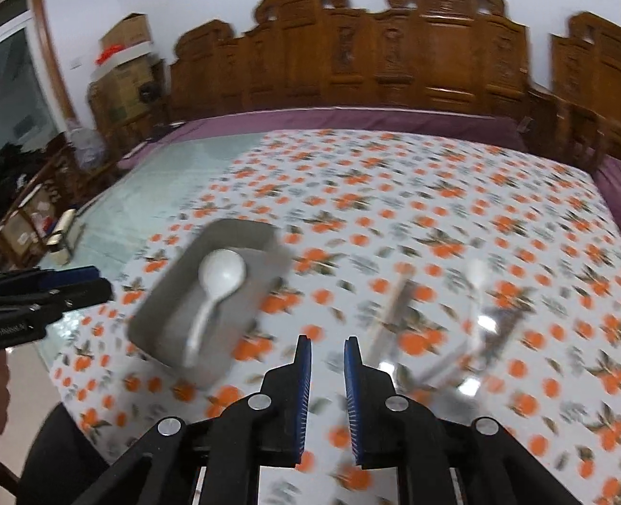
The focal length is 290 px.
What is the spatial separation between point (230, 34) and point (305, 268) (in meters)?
1.668

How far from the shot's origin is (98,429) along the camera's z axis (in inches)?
9.54

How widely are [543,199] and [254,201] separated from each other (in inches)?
20.68

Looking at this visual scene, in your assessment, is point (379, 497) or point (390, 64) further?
point (390, 64)

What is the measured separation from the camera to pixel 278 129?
1140mm

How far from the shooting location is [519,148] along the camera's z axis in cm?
75.1

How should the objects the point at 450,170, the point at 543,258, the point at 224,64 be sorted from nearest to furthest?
the point at 543,258 → the point at 450,170 → the point at 224,64

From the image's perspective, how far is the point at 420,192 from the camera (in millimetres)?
453

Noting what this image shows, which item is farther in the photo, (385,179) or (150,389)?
(385,179)

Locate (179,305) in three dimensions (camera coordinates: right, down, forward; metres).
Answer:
(-0.177, 0.069, 0.363)

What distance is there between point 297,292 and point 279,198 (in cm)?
21.8

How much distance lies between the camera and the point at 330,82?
4.043 ft

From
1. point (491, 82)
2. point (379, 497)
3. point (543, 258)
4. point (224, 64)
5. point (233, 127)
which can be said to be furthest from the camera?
point (224, 64)

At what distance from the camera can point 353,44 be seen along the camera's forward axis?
109.4cm

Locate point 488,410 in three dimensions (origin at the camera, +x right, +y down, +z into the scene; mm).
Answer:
(159, 140, 200)

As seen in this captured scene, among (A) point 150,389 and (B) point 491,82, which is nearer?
(A) point 150,389

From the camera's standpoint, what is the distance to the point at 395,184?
47.9cm

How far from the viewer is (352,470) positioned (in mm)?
192

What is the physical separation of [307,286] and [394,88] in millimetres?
1145

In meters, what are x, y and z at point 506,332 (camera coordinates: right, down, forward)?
(0.206, 0.081, 0.250)

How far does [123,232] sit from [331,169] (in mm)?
480

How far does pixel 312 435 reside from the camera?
222 mm

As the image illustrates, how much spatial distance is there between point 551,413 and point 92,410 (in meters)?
0.527
